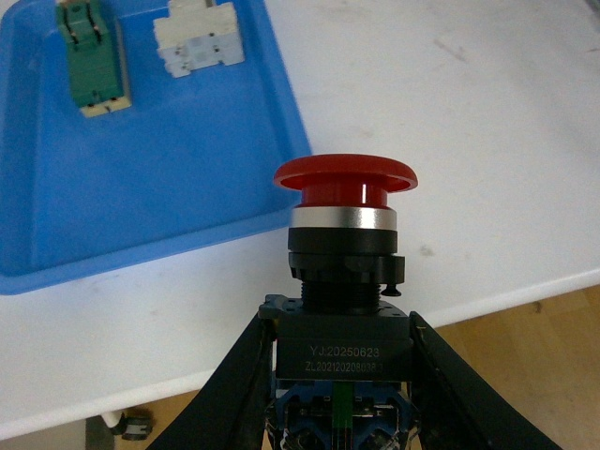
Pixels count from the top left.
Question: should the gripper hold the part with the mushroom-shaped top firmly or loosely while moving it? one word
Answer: Firmly

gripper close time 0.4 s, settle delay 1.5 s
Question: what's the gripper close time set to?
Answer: 0.4 s

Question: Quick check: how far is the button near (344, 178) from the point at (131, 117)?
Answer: 32.3 cm

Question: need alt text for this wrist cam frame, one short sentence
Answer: A black gripper holds a red mushroom-head push button above a white table with a blue tray.

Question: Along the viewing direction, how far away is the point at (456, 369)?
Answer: 7.6 cm

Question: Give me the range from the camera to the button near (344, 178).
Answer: 8.6 cm

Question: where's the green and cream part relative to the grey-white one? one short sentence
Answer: The green and cream part is to the left of the grey-white one, in the same blue tray.

